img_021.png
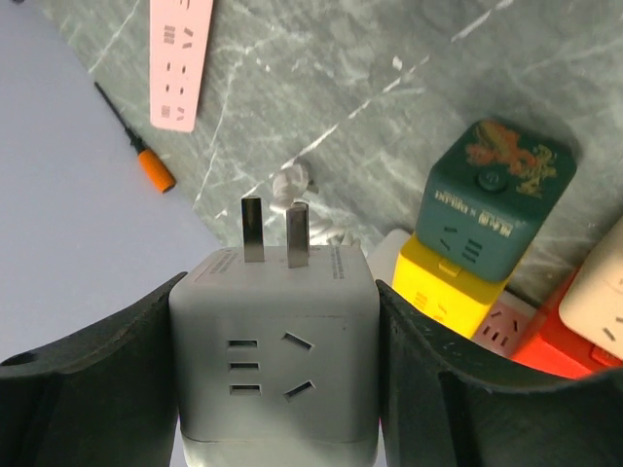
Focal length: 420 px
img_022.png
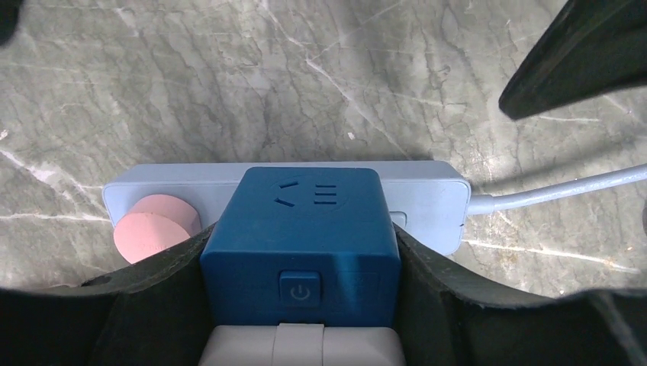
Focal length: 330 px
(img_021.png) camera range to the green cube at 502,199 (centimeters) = 19.5
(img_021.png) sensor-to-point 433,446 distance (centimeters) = 7.9
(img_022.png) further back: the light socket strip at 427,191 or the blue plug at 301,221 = light socket strip
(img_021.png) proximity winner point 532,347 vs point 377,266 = point 532,347
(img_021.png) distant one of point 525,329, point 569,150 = point 525,329
